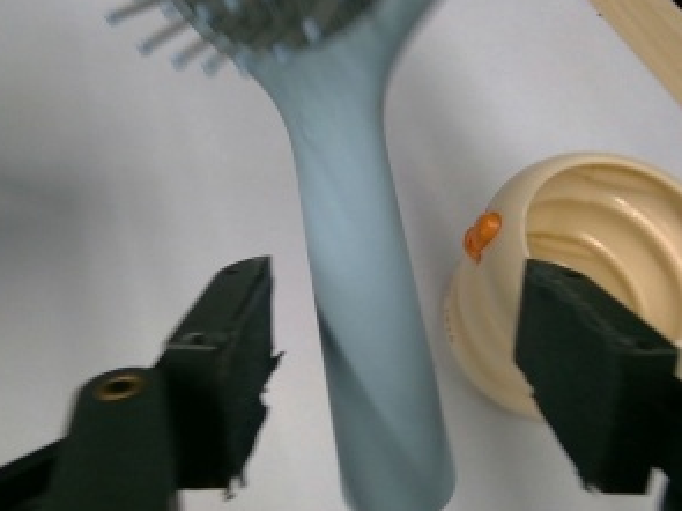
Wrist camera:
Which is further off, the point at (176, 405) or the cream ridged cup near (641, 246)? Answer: The cream ridged cup near (641, 246)
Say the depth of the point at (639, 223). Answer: About 0.225 metres
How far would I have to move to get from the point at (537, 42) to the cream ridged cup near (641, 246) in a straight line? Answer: About 0.217 metres
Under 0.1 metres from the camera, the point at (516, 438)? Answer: Nope
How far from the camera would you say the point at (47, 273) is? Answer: About 0.285 metres
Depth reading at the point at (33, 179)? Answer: About 0.313 metres
